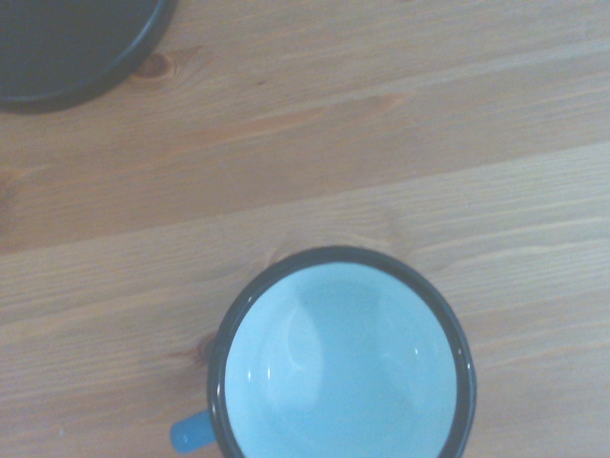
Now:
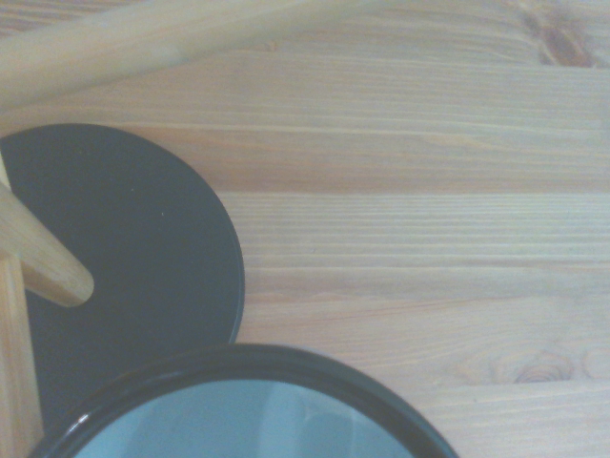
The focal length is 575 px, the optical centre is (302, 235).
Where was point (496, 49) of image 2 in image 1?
out of view
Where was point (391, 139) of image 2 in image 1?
out of view
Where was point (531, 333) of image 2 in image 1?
out of view
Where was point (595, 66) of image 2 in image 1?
out of view
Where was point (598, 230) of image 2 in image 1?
out of view
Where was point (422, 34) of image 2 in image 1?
out of view
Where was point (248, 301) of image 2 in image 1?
out of view
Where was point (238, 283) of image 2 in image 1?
out of view
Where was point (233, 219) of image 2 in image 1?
out of view
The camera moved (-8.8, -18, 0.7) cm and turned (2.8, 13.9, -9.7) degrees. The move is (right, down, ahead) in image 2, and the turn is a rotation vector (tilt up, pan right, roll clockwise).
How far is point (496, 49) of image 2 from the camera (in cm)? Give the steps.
Match in image 1: out of view, so can't triangulate
Depth ≈ 35.3 cm
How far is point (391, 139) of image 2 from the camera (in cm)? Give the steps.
Match in image 1: out of view, so can't triangulate
Depth ≈ 32.9 cm
